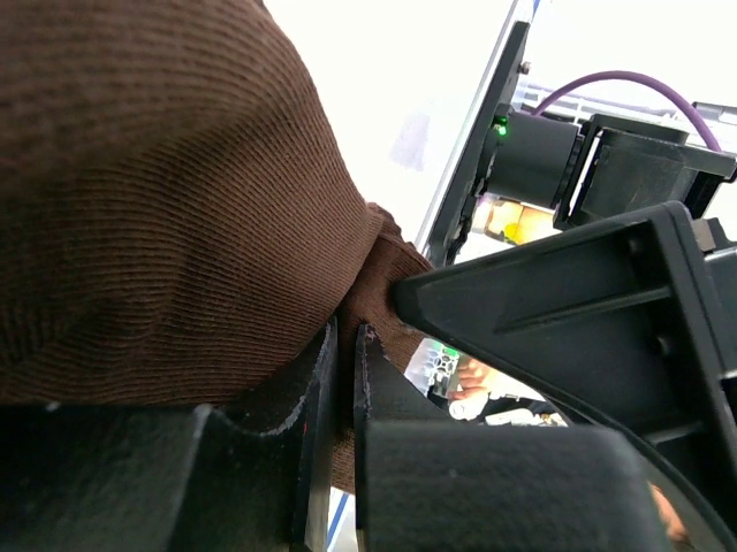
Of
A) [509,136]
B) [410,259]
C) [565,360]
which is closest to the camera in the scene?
[565,360]

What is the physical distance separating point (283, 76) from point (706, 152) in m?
0.296

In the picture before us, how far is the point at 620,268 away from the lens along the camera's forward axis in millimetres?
137

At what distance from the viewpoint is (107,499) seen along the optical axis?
30 millimetres

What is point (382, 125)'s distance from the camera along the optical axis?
153mm

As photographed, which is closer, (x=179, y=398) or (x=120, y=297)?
(x=120, y=297)

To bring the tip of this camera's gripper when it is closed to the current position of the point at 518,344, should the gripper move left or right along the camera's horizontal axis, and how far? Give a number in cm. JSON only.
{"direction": "right", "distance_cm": 5.3}

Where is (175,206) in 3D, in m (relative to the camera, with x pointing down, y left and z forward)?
(-0.011, 0.030, 0.070)

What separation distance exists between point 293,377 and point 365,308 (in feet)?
0.183

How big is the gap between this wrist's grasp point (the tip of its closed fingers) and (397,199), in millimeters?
74

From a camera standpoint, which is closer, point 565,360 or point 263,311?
point 263,311

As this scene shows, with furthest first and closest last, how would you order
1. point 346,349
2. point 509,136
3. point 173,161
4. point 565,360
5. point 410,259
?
point 509,136 > point 410,259 > point 565,360 > point 346,349 > point 173,161

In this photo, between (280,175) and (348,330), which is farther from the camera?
(348,330)

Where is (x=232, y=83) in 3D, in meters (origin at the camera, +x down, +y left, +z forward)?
(-0.027, 0.019, 0.063)

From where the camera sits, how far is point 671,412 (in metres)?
0.132

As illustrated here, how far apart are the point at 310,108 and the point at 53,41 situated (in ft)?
0.162

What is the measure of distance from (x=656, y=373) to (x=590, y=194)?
0.195 metres

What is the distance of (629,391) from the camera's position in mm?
134

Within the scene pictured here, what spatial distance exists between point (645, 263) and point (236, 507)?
0.131m

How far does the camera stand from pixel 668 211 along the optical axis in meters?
0.122

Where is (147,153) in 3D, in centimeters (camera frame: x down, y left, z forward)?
(-1.7, 2.9, 5.9)

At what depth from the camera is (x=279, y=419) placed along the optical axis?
72 millimetres

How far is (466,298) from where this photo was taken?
14.3cm

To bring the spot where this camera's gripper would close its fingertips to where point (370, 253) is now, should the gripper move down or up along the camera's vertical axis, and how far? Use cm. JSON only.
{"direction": "up", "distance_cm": 2.6}

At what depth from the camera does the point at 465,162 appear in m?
0.306

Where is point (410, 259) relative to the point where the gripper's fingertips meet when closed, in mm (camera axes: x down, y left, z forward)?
(-25, -21, 8)

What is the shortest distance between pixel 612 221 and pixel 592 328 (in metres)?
0.033
